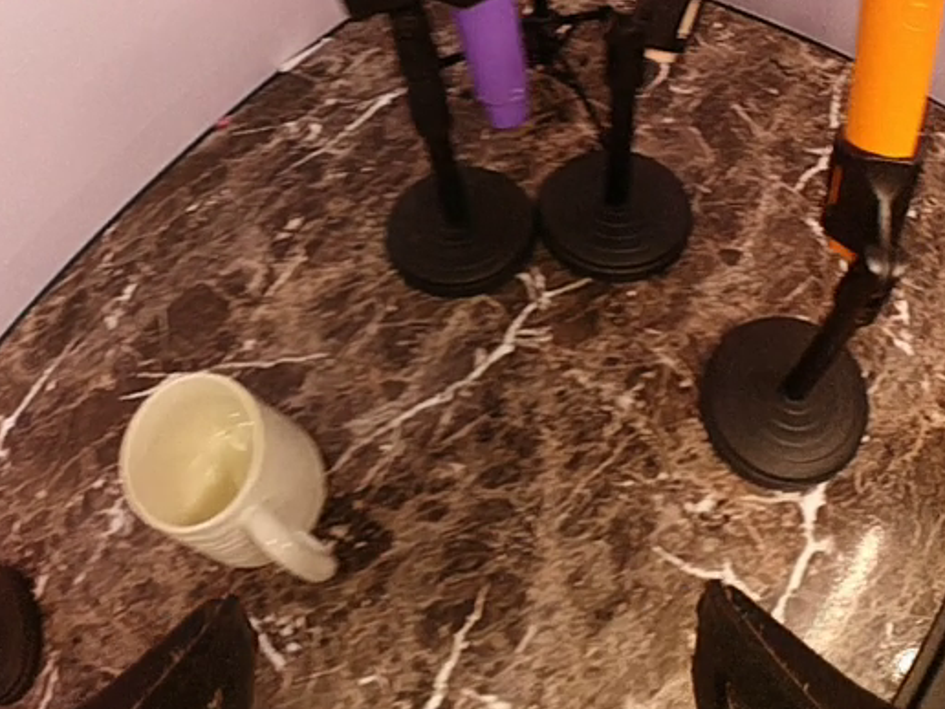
Q1. Does the left side of the frame lie nearer to the mug than the right side does?
A1. yes

Q2. If this photo were printed on thin paper and viewed from the front, which side would the mug be on, left or right?
A2. left

